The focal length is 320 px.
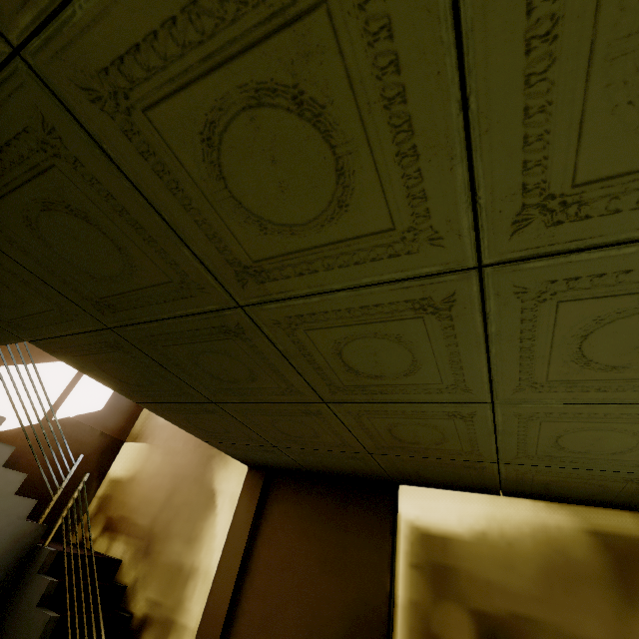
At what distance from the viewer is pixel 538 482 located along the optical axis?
8.37 ft

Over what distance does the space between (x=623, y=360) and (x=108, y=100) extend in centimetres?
197

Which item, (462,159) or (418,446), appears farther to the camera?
(418,446)

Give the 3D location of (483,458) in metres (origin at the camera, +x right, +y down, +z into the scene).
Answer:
(1.22, 1.04, 2.38)

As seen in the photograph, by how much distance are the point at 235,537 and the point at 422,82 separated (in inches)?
179

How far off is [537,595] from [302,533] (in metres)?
2.19

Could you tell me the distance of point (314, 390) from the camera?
2043 millimetres

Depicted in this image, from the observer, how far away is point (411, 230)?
0.99 m

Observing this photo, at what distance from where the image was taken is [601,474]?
2180 mm

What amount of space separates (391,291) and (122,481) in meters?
5.91

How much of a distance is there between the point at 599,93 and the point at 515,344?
0.90 metres

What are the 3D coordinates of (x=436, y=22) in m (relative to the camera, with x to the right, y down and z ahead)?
(0.23, -0.58, 0.62)

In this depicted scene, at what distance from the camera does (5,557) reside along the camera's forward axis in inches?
137

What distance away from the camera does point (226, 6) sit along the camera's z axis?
2.18ft

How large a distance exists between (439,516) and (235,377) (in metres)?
2.55

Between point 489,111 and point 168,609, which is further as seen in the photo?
point 168,609

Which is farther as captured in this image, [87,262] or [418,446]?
[418,446]

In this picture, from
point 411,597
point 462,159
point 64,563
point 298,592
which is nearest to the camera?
point 462,159

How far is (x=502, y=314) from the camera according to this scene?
1.19 metres

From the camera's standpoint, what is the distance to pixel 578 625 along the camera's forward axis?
7.81 feet

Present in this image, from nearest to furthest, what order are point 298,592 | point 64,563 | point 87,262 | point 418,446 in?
point 87,262
point 418,446
point 298,592
point 64,563

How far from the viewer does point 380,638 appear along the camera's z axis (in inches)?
109

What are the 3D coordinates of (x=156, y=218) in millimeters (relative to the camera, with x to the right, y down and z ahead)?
(-593, -368, 1160)
